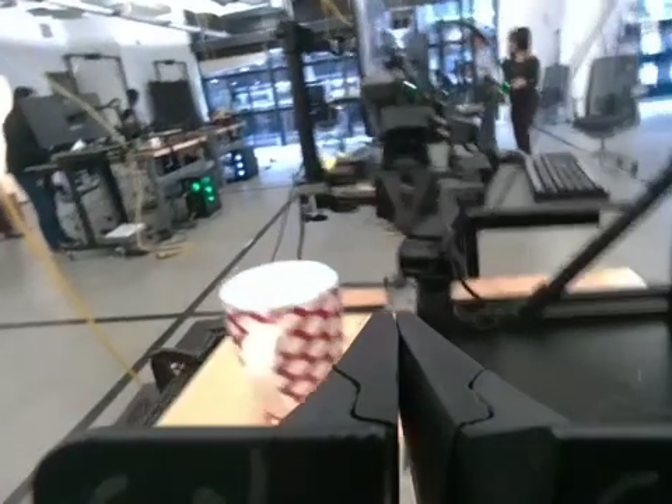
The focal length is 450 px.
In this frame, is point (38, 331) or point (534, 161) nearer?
point (534, 161)

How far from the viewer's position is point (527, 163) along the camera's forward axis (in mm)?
1285

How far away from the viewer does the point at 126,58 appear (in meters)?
5.056

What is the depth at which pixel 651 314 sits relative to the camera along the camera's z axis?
644 mm

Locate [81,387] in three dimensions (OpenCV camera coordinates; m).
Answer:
(-1.264, 0.674, 2.286)

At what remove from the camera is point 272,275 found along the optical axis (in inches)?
13.50

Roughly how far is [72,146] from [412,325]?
4.727m

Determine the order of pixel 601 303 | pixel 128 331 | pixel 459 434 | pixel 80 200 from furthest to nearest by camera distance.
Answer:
pixel 80 200
pixel 128 331
pixel 601 303
pixel 459 434

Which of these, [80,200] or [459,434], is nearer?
[459,434]

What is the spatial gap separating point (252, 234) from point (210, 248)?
420 mm

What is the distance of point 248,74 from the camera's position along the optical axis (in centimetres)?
538.5

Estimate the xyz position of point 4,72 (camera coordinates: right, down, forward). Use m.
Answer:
(-3.250, -1.768, 4.560)

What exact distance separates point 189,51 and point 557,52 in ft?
13.071

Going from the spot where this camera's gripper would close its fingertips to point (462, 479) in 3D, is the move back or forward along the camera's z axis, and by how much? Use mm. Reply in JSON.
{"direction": "back", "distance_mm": 51}

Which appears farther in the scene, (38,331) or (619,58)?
(619,58)

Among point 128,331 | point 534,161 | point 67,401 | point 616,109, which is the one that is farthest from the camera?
point 616,109

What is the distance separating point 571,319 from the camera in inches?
26.06

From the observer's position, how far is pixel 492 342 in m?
0.645

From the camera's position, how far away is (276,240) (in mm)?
4018

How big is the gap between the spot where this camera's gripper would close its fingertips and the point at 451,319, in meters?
0.614

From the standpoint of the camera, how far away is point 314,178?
122.1 centimetres

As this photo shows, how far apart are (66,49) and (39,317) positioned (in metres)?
3.178

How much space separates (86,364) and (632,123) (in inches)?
207.20

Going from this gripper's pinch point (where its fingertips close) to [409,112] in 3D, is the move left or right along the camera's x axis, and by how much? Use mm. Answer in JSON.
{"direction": "right", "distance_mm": 67}

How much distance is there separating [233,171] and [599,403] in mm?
5610

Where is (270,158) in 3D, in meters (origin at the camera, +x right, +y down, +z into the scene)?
(-0.815, -1.175, 5.781)

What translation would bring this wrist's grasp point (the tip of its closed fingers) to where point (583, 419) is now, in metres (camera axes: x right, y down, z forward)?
(0.256, 0.163, 0.371)
